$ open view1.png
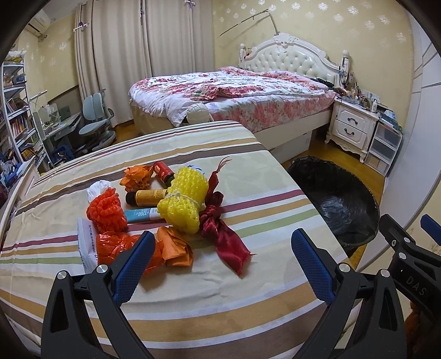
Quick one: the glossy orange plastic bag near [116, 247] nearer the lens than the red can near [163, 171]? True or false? true
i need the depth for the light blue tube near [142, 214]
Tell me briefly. Roughly 206 mm from the viewpoint.
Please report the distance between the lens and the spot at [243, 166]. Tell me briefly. Around 294 mm.
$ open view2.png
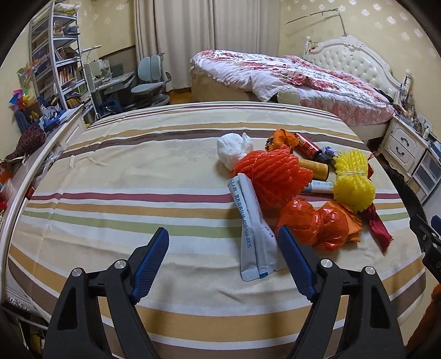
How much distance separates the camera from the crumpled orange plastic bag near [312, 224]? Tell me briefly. Depth: 124 mm.
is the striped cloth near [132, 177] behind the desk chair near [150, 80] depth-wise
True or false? false
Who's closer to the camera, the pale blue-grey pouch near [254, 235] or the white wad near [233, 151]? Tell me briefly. It's the pale blue-grey pouch.
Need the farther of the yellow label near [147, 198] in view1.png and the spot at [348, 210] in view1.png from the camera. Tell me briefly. It's the spot at [348, 210] in view1.png.
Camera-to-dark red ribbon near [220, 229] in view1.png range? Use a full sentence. The camera is 188 mm from the dark red ribbon near [220, 229] in view1.png.
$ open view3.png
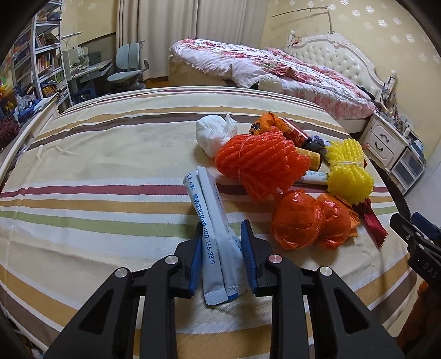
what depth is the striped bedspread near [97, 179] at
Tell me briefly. About 151 mm from the camera.
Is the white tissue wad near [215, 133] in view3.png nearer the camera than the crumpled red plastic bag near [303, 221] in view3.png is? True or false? false
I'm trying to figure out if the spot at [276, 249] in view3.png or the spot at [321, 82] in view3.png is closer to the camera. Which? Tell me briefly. The spot at [276, 249] in view3.png is nearer the lens.
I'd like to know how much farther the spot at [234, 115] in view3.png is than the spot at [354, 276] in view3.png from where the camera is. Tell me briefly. The gap is 156 mm.
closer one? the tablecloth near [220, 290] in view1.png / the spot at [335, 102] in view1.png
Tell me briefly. The tablecloth near [220, 290] in view1.png is nearer.
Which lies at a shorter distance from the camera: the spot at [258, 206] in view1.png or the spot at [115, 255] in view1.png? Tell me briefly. The nearer one is the spot at [115, 255] in view1.png.
